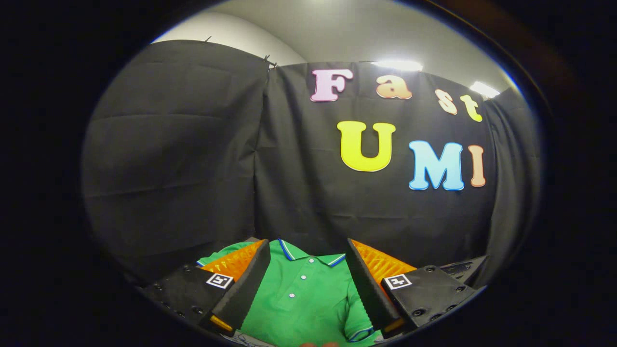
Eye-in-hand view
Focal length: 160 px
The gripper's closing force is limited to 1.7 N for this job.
> Looking at this photo, what's the depth of pixel (x=255, y=199)? Report lengths in inches.
about 33.8 inches
> What's the camera depth reading for pixel (x=270, y=109)? Report lengths in inches.
about 32.9 inches
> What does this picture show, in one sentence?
A two-fingered gripper is positioned over a green collared shirt, in front of a black cloth backdrop decorated with colorful letters that read "Fast UMI".
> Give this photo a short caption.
Gripper over a green polo shirt
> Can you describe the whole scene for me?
A gripper with two orange-and-black fingers reaches in from the bottom of a wide, round fisheye view, with a green polo shirt laid out in front of it. Behind the shirt, dark fabric hangs as a backdrop with colorful letters on it. Ceiling lights shine above the fabric.
> What's the depth to the black cloth wall at (x=182, y=154)? Report lengths in inches.
about 19.5 inches
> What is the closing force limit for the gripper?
The closing force limit is 1.7 N.
> Pixel (x=198, y=204) vs pixel (x=263, y=92), which is nearer the lens?
pixel (x=198, y=204)
